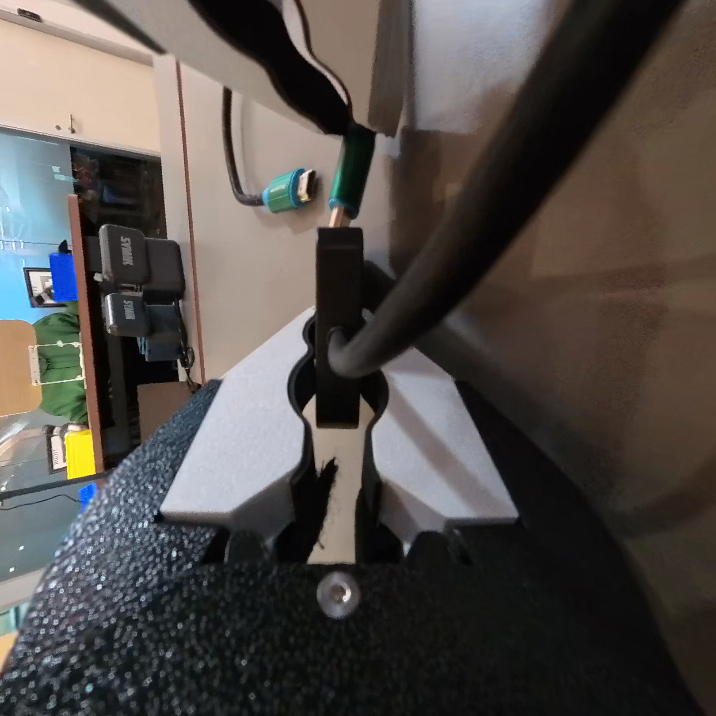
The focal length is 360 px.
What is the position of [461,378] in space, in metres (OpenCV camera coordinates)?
(0.033, 0.006, 0.117)

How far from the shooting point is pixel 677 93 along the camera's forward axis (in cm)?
7.1

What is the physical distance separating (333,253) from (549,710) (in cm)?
9.0

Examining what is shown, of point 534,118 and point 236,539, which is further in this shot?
point 236,539

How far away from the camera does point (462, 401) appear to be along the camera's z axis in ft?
0.299

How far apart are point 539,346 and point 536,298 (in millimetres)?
13

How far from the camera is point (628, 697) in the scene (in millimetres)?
45

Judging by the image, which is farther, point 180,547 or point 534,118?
point 180,547

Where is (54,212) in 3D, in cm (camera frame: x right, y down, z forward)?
(-271.8, -130.1, 296.6)

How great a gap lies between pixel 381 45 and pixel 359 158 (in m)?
0.039

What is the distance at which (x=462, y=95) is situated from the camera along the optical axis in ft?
0.349

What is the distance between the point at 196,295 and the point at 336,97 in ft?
1.145

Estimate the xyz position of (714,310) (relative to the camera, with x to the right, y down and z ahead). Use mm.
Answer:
(66, -9, 70)

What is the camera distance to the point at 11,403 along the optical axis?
3.951 feet

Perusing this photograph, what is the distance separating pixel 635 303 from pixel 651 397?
20mm

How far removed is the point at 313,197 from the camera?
179mm

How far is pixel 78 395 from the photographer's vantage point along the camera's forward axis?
1.571 metres

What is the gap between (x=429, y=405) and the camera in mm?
89

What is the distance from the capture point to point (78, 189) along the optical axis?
121.13 inches

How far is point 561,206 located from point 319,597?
9.7 centimetres
